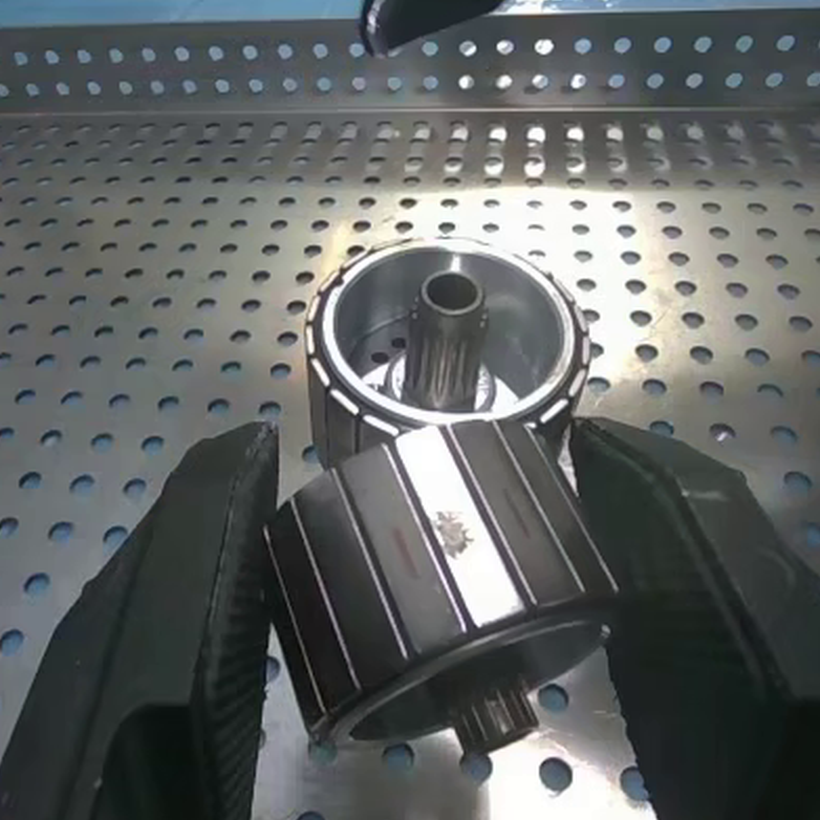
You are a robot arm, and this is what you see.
To reach the shared steel tray at (24, 265) from the image centre, should the gripper move away from or towards the image's left edge?
=> Towards.
Seen through the front of a slide of this image, which side holds the shared steel tray at (24, 265), left or right?
=> Left.
